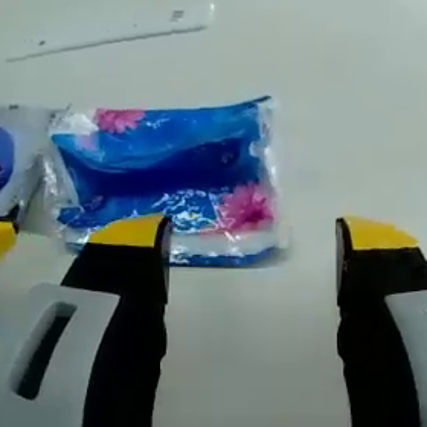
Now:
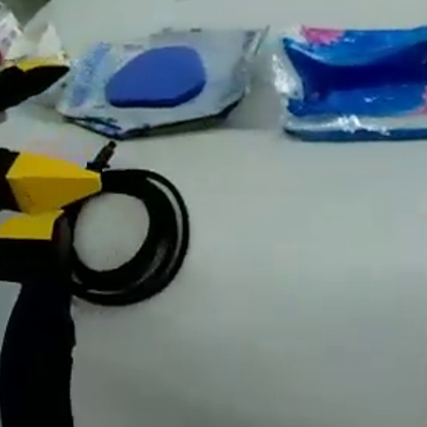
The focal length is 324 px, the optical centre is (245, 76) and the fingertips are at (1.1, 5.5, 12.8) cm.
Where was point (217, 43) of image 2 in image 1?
[30, 121]
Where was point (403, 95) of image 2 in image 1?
[198, 204]
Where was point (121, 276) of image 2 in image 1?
out of view
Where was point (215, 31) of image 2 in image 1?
[30, 108]
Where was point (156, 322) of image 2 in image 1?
out of view
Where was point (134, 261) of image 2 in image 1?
out of view
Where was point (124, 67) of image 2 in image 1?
out of view
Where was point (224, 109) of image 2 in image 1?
[11, 211]
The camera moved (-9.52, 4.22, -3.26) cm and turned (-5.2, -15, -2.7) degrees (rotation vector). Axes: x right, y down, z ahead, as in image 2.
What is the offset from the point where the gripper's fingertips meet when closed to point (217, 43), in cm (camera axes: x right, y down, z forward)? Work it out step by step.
Same point in image 1: (30, 121)
Lens distortion: too large to triangulate
Estimated depth ≈ 30.4 cm
Right of the camera = (x - centre x) * depth / focal length = (217 - 245) * 30.4 / 324 = -2.6 cm
Down from the camera = (y - centre y) * depth / focal length = (43 - 76) * 30.4 / 324 = -3.1 cm
From the fingertips = (right, down, depth) - fingertips = (-2.6, -3.1, 30.4) - (1.1, 5.5, 12.8) = (-3.7, -8.6, 17.6) cm
Between the fingers? no
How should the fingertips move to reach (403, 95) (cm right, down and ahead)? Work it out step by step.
Same point in image 1: (198, 204)
Lens distortion: too large to triangulate
Estimated depth ≈ 20.2 cm
Right of the camera ≈ 10.8 cm
Down from the camera ≈ 1.3 cm
From the fingertips = (right, down, depth) - fingertips = (10.8, 1.3, 20.2) - (1.1, 5.5, 12.8) = (9.7, -4.2, 7.4) cm
Between the fingers? no
